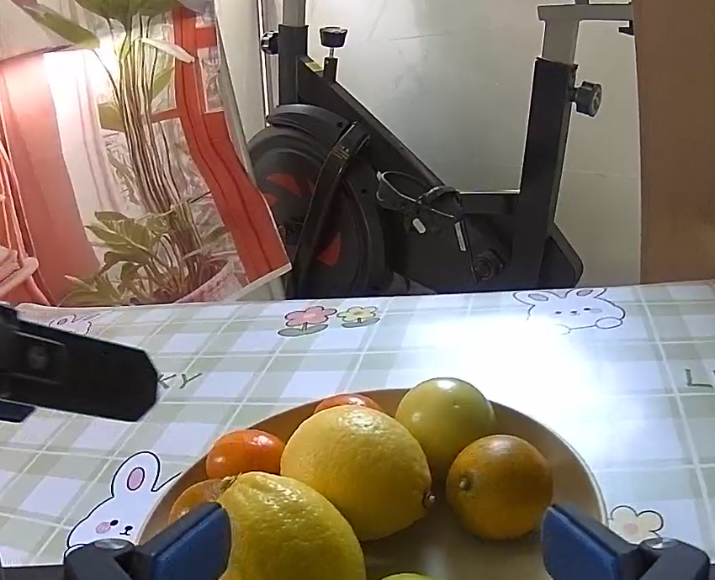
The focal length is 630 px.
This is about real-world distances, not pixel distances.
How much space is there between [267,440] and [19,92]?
89.4 cm

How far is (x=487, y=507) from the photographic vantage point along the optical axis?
0.716 feet

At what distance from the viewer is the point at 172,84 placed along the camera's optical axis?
113.7 cm

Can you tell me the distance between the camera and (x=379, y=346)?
16.38 inches

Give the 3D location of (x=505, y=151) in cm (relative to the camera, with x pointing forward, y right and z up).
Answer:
(130.8, 31.4, 30.2)

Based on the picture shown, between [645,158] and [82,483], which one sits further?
[645,158]

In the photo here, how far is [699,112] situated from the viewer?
0.48 m

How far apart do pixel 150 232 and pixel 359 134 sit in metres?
0.43

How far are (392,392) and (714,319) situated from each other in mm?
232

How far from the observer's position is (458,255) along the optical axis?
1107 millimetres

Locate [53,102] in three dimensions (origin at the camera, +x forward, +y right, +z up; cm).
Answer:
(94.5, -51.3, 32.9)

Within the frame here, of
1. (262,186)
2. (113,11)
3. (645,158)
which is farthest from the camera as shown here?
(262,186)

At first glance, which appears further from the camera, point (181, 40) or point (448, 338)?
point (181, 40)

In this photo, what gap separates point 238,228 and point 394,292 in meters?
0.35

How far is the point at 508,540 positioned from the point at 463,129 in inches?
48.13

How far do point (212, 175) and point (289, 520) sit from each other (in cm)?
111.7

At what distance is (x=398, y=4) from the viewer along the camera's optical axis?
130.5 centimetres

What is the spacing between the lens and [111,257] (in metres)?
1.08

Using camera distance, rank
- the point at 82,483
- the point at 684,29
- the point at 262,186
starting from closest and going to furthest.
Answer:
the point at 82,483 < the point at 684,29 < the point at 262,186

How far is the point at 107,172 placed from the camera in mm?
1071

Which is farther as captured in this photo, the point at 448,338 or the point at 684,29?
the point at 684,29

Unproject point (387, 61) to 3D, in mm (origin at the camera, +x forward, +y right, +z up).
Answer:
(1384, 65, 529)

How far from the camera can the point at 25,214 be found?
3.110 feet
